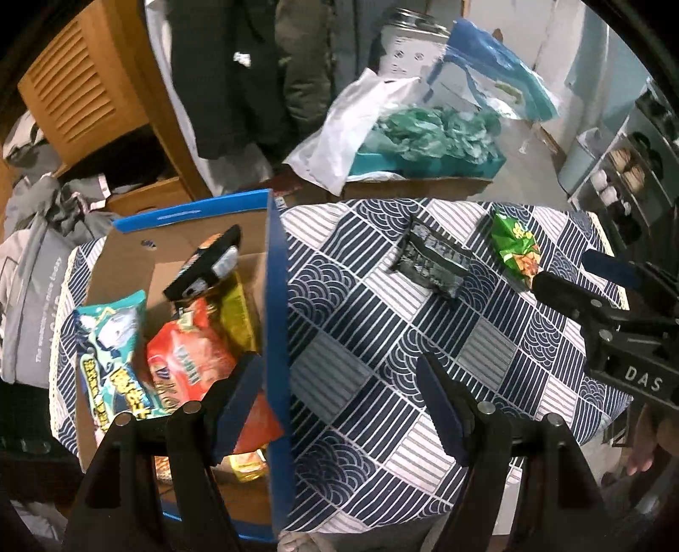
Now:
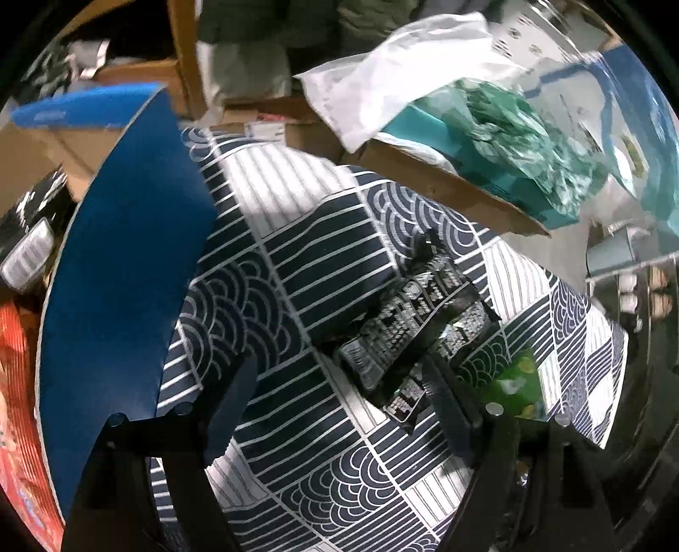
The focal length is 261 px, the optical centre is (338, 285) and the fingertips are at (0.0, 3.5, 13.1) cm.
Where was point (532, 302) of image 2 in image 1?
[477, 223]
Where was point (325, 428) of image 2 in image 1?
[384, 321]
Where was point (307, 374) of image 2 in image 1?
[364, 293]
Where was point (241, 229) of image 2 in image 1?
[305, 248]
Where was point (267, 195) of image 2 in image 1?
[310, 229]
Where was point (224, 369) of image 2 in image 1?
[324, 310]
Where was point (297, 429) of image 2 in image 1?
[370, 324]
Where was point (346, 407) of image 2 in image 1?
[390, 307]
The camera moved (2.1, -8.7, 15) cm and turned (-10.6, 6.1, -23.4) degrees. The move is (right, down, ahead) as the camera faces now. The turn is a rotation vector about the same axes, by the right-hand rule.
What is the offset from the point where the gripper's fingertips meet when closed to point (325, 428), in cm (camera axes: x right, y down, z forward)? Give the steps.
In image 1: (384, 321)
Lens distortion: too large to triangulate
Estimated depth ≈ 14.1 cm
Right of the camera ≈ -0.8 cm
Down from the camera ≈ 8.6 cm
From the fingertips = (right, down, depth) − fingertips = (-0.8, 8.6, 14.1) − (0.0, 3.5, 13.1) = (-0.8, 5.1, 1.0) cm
Between the fingers? no
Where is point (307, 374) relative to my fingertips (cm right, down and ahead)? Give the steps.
In image 1: (364, 293)
Lens distortion: small
Without the rotation = (364, 293) rotated by (10.6, -6.1, 23.4) degrees = (341, 250)
Disparity in y = 250 − 374 = -124 px
Pixels from centre = 250 − 285 = -35 px
Depth = (focal length × move down − pixels from centre × move ahead) ÷ disparity = (261 × (-8.7) − (-35) × 15) ÷ (-124) = (-2270.7 − (-525)) ÷ (-124) = -1745.7 ÷ (-124) = 14.1 cm
Right of the camera ≈ -1.7 cm
Down from the camera ≈ 5.0 cm
From the fingertips = (right, down, depth) − fingertips = (-1.7, 5.0, 14.1) − (0.0, 3.5, 13.1) = (-1.7, 1.5, 1.0) cm
Between the fingers? maybe
